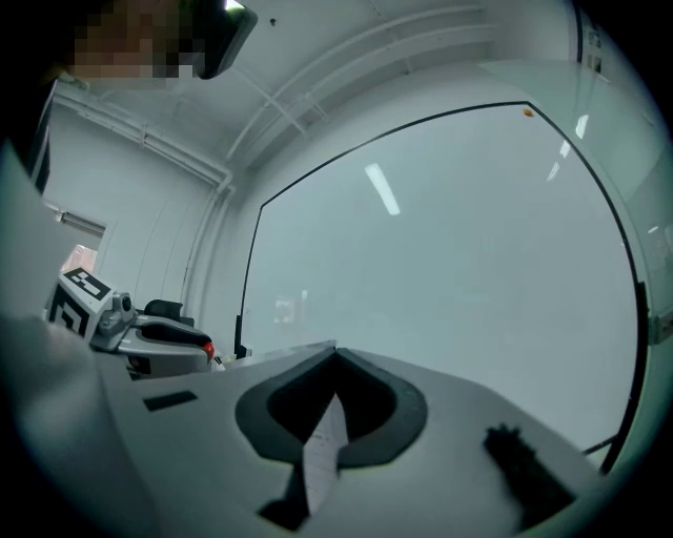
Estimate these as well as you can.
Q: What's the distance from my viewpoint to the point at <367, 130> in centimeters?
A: ~97 cm
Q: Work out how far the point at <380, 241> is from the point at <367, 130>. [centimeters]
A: ~118 cm
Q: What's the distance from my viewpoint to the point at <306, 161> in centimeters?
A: ~131 cm
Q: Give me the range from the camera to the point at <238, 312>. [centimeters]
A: ~128 cm
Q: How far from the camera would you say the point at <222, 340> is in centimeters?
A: ~137 cm
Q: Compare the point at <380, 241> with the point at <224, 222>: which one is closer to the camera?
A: the point at <380, 241>
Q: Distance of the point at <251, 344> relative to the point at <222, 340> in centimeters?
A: ~132 cm
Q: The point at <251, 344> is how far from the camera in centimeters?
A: ~52 cm
